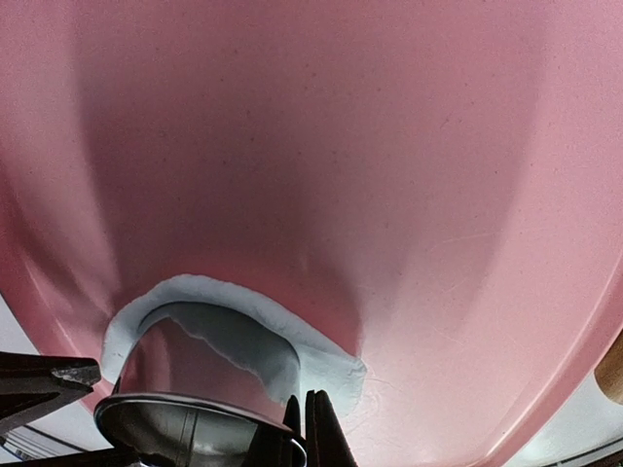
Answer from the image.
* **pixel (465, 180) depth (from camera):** 7.0 cm.
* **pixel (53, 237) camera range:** 8.3 cm.
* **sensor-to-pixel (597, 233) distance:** 7.5 cm.
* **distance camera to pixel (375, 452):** 14.6 cm.
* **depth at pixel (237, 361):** 7.9 cm.
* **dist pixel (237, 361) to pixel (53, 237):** 6.8 cm.
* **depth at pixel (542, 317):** 9.3 cm.
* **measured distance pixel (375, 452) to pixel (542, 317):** 11.0 cm.
